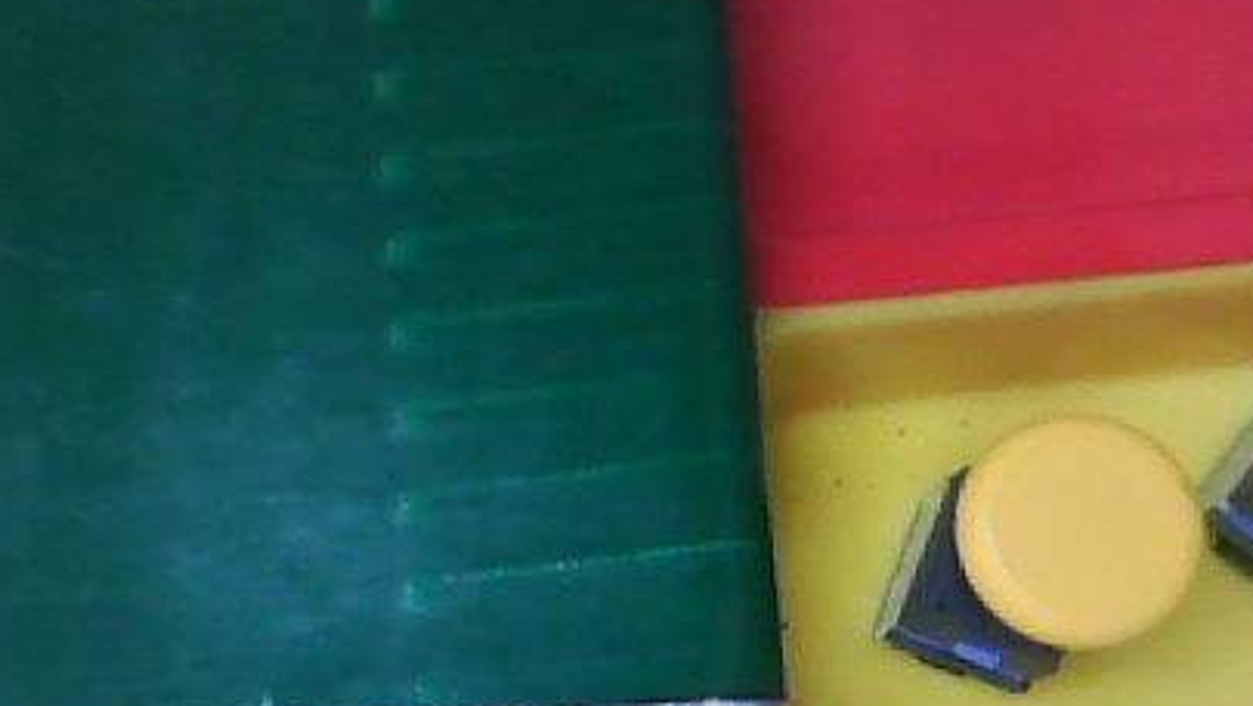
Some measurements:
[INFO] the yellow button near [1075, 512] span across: 4 cm.
